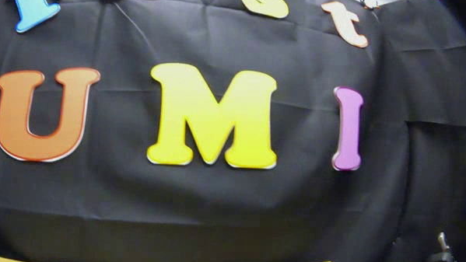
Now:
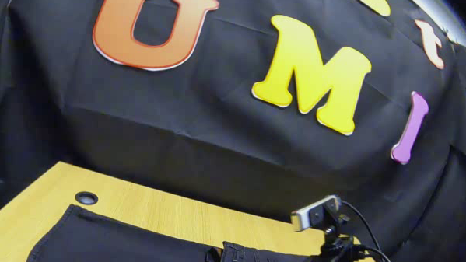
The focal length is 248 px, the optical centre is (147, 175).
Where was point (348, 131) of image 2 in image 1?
[270, 162]
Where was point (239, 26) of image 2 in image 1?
[122, 91]
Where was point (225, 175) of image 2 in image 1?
[148, 246]
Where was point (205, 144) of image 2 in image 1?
[115, 221]
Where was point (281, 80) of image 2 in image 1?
[175, 136]
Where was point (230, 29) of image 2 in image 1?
[115, 97]
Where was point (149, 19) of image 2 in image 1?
[40, 107]
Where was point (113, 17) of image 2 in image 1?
[9, 113]
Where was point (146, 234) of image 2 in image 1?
out of view
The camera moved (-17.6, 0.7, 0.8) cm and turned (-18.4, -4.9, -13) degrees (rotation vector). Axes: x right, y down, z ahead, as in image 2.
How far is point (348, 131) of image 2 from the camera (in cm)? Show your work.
In image 1: (270, 162)
Lens distortion: too large to triangulate
Depth by eye ~ 52.3 cm
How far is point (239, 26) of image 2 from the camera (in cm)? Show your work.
In image 1: (122, 91)
Lens distortion: too large to triangulate
Depth by eye ~ 47.8 cm
